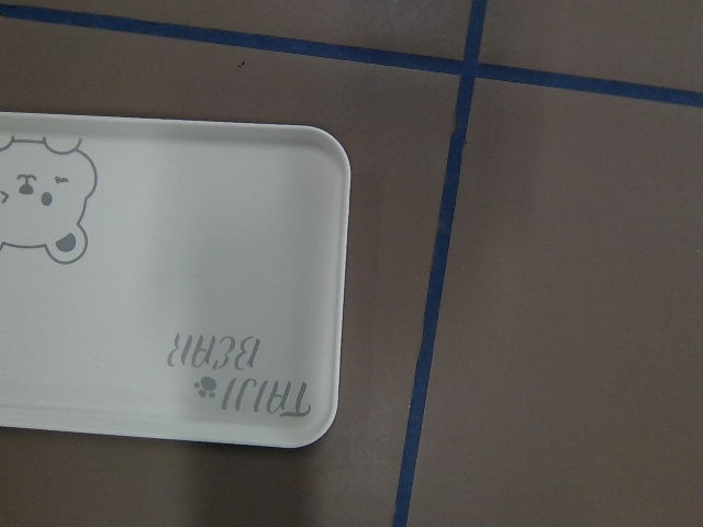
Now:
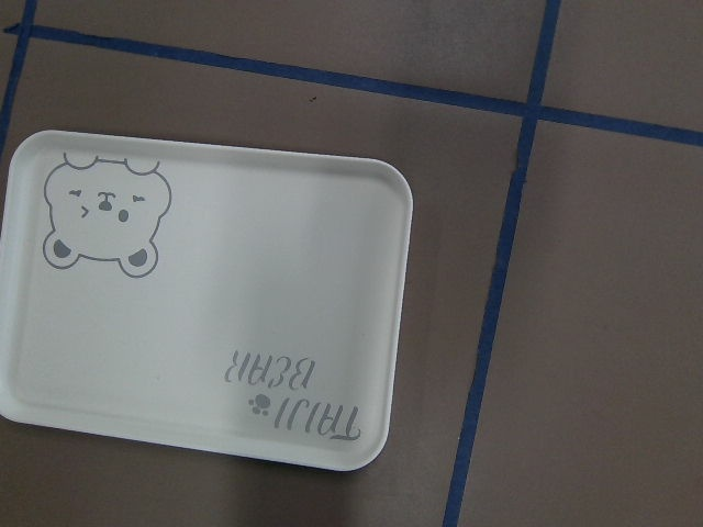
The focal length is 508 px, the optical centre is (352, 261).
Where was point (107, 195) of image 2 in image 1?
[27, 178]
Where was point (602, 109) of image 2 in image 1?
[540, 64]
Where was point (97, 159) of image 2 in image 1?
[13, 140]
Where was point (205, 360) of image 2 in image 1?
[146, 345]
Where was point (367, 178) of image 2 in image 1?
[302, 146]
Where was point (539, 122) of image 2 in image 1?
[477, 80]
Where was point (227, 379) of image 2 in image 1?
[170, 363]
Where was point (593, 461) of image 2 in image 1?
[543, 420]
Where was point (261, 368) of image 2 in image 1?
[205, 350]
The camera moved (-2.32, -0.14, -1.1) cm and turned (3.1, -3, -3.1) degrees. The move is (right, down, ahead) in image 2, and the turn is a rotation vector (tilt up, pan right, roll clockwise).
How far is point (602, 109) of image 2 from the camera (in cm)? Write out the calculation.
Same point in image 1: (540, 64)
Lens distortion: small
Without the rotation = (540, 64) rotated by (-3.1, 3, 3.1) degrees = (577, 102)
Parallax in x = 577 - 602 = -25 px
Pixels from centre = 577 - 352 = 225 px
Depth = (focal length × move right - pixels from centre × move ahead) / parallax = (508 × (-2.32) - 225 × (-1.1)) / (-25) = (-1178.56 - (-247.5)) / (-25) = -931.06 / (-25) = 37.2 cm
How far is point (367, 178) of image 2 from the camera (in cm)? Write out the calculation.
Same point in image 1: (302, 146)
Lens distortion: small
Without the rotation = (302, 146) rotated by (-3.1, 3, 3.1) degrees = (335, 173)
Parallax in x = 335 - 367 = -32 px
Pixels from centre = 335 - 352 = -17 px
Depth = (focal length × move right - pixels from centre × move ahead) / parallax = (508 × (-2.32) - (-17) × (-1.1)) / (-32) = (-1178.56 - 18.7) / (-32) = -1197.26 / (-32) = 37.4 cm
